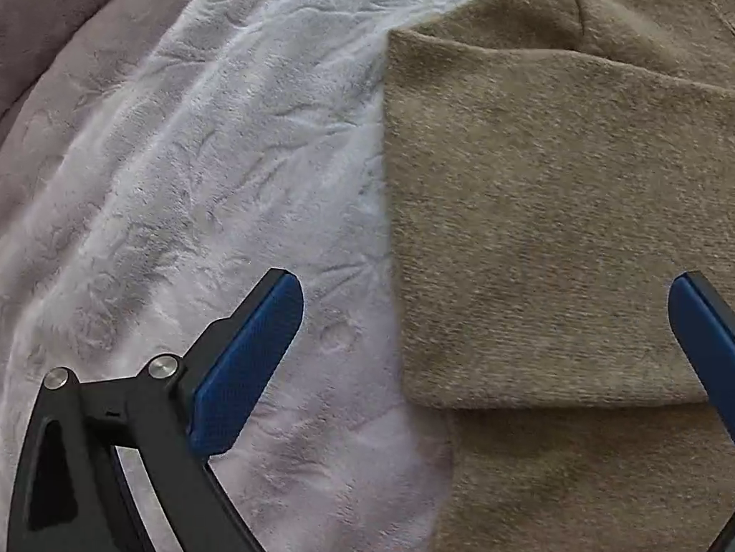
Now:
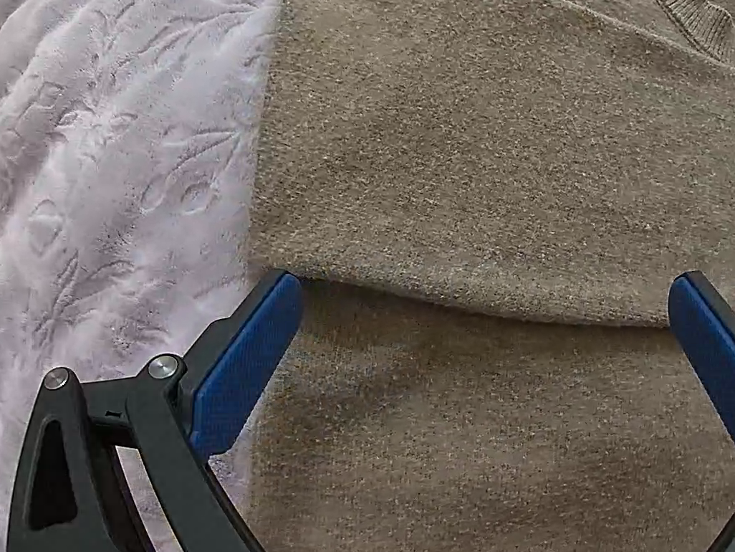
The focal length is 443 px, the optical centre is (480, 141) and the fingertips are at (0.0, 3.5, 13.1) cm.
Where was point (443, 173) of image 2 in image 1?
[591, 284]
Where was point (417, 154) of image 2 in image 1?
[565, 270]
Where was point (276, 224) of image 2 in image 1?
[436, 362]
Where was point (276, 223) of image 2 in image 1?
[436, 361]
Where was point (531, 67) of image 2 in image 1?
[653, 157]
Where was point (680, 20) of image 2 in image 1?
out of view
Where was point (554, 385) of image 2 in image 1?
[706, 452]
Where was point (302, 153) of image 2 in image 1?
[452, 290]
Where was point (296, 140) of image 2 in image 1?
[441, 276]
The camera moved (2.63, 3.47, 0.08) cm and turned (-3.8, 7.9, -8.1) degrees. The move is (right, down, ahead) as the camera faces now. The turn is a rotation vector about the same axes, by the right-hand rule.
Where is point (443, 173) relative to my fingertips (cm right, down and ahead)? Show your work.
Same point in image 1: (591, 284)
Lens distortion: too large to triangulate
Depth ≈ 16.3 cm
Right of the camera = (x − centre x) × depth ÷ focal length = (443 − 480) × 16.3 ÷ 443 = -1.4 cm
Down from the camera = (y − centre y) × depth ÷ focal length = (173 − 141) × 16.3 ÷ 443 = 1.2 cm
Offset = (right, down, depth) − fingertips = (-1.4, 1.2, 16.3) − (0.0, 3.5, 13.1) = (-1.4, -2.3, 3.2) cm
Is that point where the fingertips would close? no
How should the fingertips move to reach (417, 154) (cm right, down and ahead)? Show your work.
Same point in image 1: (565, 270)
Lens distortion: small
Corrected for the turn = (565, 270) rotated by (3.8, -7.9, 8.1) degrees = (486, 243)
Parallax in y = 243 − 154 = 89 px
Pixels from centre = 243 − 141 = 102 px
Depth = (focal length × move down − pixels from centre × move ahead) ÷ parallax = (443 × 3.47 − 102 × 0.08) ÷ 89 = (1537.21 − 8.16) ÷ 89 = 1529.05 ÷ 89 = 17.2 cm
Right of the camera = (x − centre x) × depth ÷ focal length = (417 − 480) × 17.2 ÷ 443 = -2.4 cm
Down from the camera = (y − centre y) × depth ÷ focal length = (154 − 141) × 17.2 ÷ 443 = 0.5 cm
Offset = (right, down, depth) − fingertips = (-2.4, 0.5, 17.2) − (0.0, 3.5, 13.1) = (-2.4, -3.0, 4.1) cm
Is that point where the fingertips would close? no
